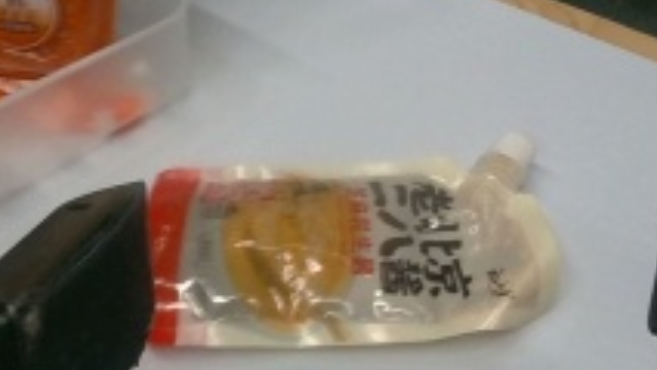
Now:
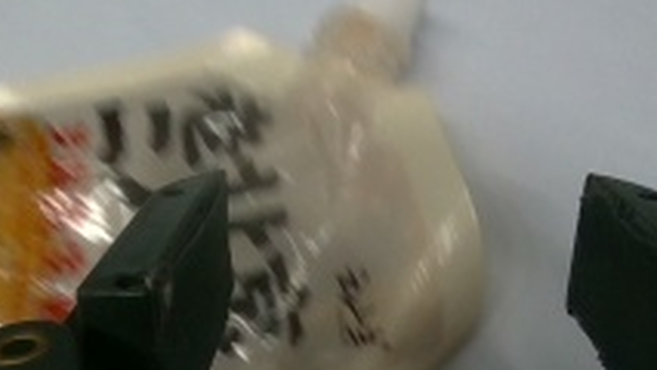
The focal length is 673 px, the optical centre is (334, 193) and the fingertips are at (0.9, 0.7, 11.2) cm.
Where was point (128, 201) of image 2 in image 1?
[390, 224]
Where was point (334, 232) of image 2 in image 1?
[485, 252]
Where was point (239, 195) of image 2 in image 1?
[437, 231]
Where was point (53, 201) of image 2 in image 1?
[355, 219]
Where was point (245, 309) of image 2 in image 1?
[440, 279]
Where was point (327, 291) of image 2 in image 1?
[481, 276]
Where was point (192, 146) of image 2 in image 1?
[414, 206]
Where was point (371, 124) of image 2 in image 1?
[506, 207]
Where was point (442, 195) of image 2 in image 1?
[541, 242]
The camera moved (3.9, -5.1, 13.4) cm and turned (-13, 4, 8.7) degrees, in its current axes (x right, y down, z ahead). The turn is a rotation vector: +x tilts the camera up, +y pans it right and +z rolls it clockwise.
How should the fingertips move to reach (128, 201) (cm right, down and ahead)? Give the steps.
Match in image 1: (390, 224)
Lens distortion: small
Without the rotation = (390, 224) rotated by (13, -4, -8.7) degrees = (336, 65)
Parallax in x = 336 - 128 = 208 px
Pixels from centre = 336 - 334 = 2 px
Depth = (focal length * move right - pixels from centre * move ahead) / parallax = (673 * 3.9 - 2 * 13.4) / 208 = (2624.7 - 26.8) / 208 = 2597.9 / 208 = 12.5 cm
Right of the camera = (x - centre x) * depth / focal length = (128 - 334) * 12.5 / 673 = -3.8 cm
Down from the camera = (y - centre y) * depth / focal length = (201 - 193) * 12.5 / 673 = 0.1 cm
From the fingertips = (right, down, depth) - fingertips = (-3.8, 0.1, 12.5) - (0.9, 0.7, 11.2) = (-4.7, -0.6, 1.3) cm
Between the fingers? maybe
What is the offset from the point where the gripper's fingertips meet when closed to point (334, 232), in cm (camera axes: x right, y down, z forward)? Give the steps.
Match in image 1: (485, 252)
Lens distortion: small
Without the rotation = (485, 252) rotated by (13, -4, -8.7) degrees = (433, 79)
Parallax in y = 79 - 232 = -153 px
Pixels from centre = 79 - 193 = -114 px
Depth = (focal length * move down - pixels from centre * move ahead) / parallax = (673 * (-5.1) - (-114) * 13.4) / (-153) = (-3432.3 - (-1527.6)) / (-153) = -1904.7 / (-153) = 12.4 cm
Right of the camera = (x - centre x) * depth / focal length = (334 - 334) * 12.4 / 673 = 0.0 cm
Down from the camera = (y - centre y) * depth / focal length = (232 - 193) * 12.4 / 673 = 0.7 cm
From the fingertips = (right, down, depth) - fingertips = (0.0, 0.7, 12.4) - (0.9, 0.7, 11.2) = (-0.9, 0.0, 1.2) cm
Between the fingers? maybe
